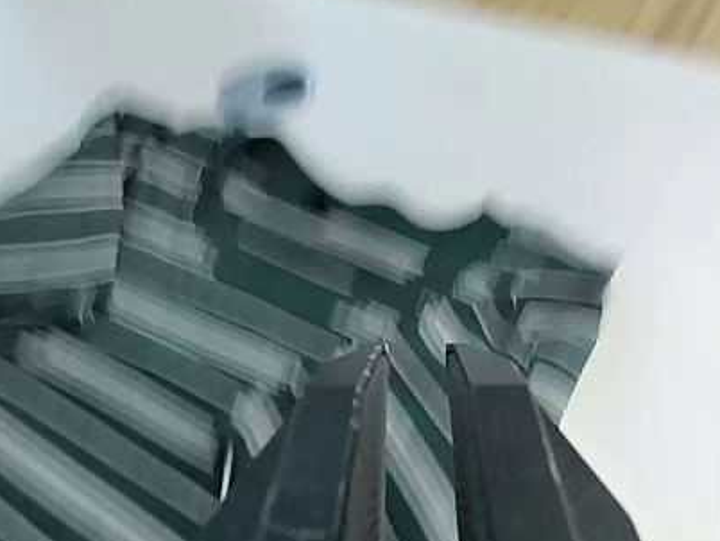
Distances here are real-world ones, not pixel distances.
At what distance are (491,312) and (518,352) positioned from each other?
2.1 centimetres

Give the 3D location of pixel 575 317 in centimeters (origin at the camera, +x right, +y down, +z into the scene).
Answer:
(8.7, 1.9, 21.2)

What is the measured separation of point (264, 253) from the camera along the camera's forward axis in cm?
25.4

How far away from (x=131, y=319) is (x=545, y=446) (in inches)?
8.35

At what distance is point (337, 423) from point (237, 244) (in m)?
0.201

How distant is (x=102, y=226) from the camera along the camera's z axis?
274mm

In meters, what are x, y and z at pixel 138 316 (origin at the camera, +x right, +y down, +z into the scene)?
(-0.094, 0.020, 0.239)

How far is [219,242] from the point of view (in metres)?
0.262

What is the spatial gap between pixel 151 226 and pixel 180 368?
8.5 centimetres

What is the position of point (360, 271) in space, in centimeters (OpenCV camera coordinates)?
(0.1, 0.1, 23.9)

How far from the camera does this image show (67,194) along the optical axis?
0.295 meters

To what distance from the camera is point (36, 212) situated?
288mm

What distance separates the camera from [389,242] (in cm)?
24.9

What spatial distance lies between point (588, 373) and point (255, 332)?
0.133 metres

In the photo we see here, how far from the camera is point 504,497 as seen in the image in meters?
0.058

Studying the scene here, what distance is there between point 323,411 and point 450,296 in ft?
0.523

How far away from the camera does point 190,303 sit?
23.9cm

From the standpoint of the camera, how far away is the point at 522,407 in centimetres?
6.9
